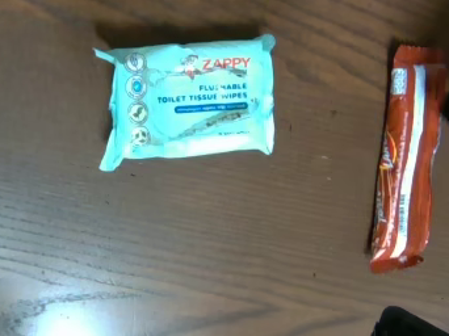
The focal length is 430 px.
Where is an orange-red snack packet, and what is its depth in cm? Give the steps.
Location: (419, 72)
Opposite edges: (396, 268), (421, 47)
Span in the image = sqrt((421 - 396)^2 + (268 - 47)^2) = 222 px
Real span ≈ 18.4 cm
Distance from the camera = focal length * real span / span in the image = 430 * 18.4 / 222 = 35.6 cm
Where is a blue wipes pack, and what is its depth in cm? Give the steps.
Location: (192, 105)
Opposite edges: (110, 110), (273, 95)
Span in the image = sqrt((273 - 110)^2 + (110 - 95)^2) = 164 px
Real span ≈ 10.9 cm
Distance from the camera = focal length * real span / span in the image = 430 * 10.9 / 164 = 28.6 cm
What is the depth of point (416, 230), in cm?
36.6
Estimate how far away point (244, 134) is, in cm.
28.9
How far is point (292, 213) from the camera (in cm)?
33.9
